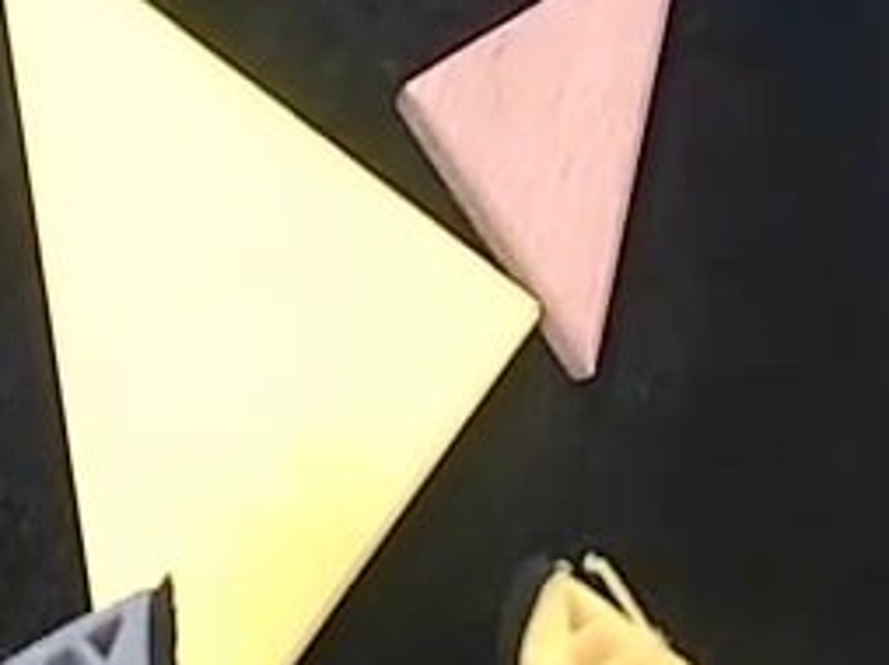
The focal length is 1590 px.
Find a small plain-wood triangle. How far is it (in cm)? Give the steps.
Position in the image: (558, 141)
Edges: (397, 103), (637, 151)
Size in the image = √((637 − 397)² + (151 − 103)²) = 245 px
True size ≈ 2.6 cm
Distance = focal length × true size ÷ size in the image = 1590 × 2.6 ÷ 245 = 16.9 cm
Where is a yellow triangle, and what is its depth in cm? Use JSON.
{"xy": [229, 351], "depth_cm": 15.6}
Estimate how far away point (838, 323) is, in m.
0.166
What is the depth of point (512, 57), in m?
0.165
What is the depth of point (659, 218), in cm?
16.5
